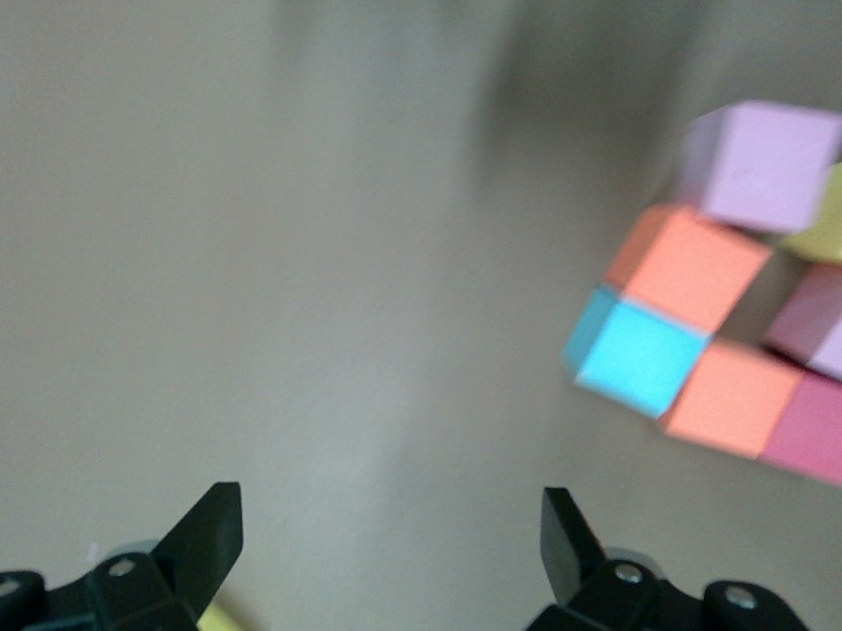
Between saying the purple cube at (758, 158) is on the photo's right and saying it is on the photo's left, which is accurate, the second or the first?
the first
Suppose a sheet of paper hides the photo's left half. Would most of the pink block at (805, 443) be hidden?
no
